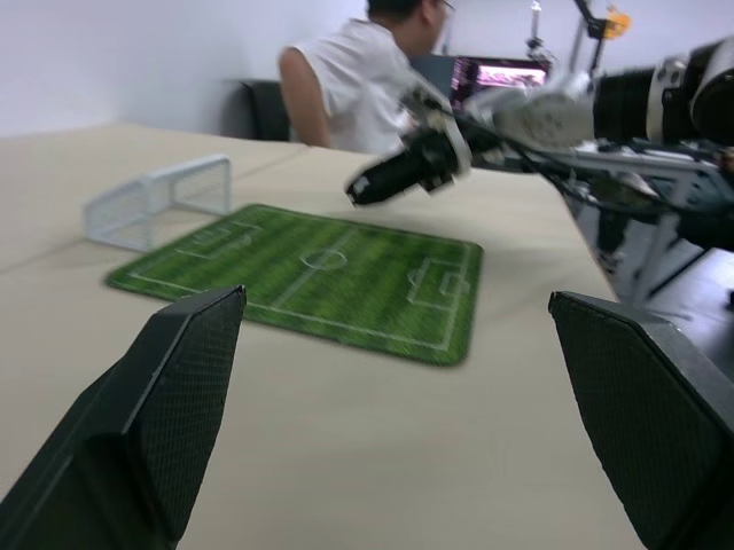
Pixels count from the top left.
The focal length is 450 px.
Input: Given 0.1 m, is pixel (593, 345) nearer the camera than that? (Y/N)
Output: Y
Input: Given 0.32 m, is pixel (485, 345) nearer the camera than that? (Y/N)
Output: Y
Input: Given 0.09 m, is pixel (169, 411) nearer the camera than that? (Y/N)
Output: Y
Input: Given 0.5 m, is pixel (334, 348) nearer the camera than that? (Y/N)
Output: Y
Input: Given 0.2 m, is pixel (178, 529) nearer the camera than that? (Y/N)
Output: Y
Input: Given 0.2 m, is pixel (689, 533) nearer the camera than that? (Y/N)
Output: Y
